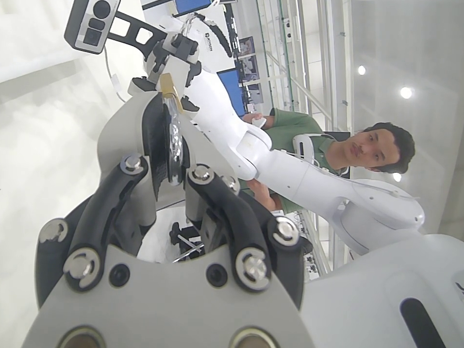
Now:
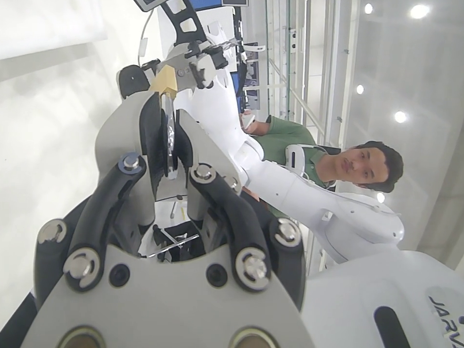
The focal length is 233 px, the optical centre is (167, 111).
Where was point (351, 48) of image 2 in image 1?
[346, 30]
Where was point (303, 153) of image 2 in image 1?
[311, 142]
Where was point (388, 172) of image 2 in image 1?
[399, 152]
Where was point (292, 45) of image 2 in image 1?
[288, 35]
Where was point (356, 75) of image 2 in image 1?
[355, 57]
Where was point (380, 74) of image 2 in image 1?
[380, 53]
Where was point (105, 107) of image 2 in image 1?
[101, 121]
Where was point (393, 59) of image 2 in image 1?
[391, 36]
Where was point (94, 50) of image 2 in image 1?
[83, 65]
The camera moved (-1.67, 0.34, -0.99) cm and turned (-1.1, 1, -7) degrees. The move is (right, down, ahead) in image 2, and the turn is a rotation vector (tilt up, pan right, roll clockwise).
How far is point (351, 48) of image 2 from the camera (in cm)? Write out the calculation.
Match in image 1: (346, 30)
Lens distortion: too large to triangulate
Depth by eye ≈ 378.5 cm
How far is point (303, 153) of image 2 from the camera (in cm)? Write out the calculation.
Match in image 1: (311, 142)
Lens distortion: small
Corrected for the turn = (311, 142) rotated by (1.1, -1, 7) degrees = (301, 154)
Shift in x = 301 - 303 = -2 px, too small to triangulate
Depth by eye ≈ 107.8 cm
